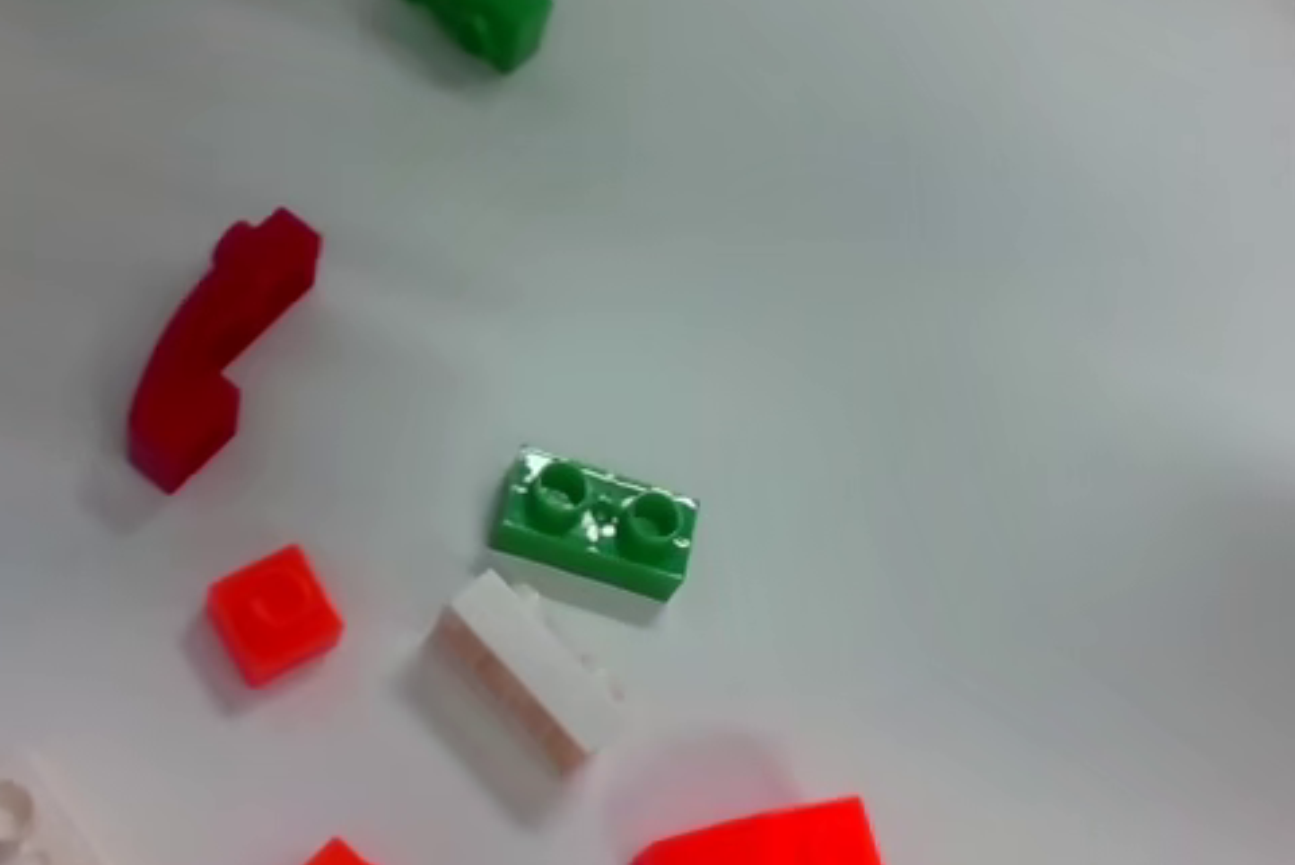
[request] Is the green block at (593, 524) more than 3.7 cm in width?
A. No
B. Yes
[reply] A
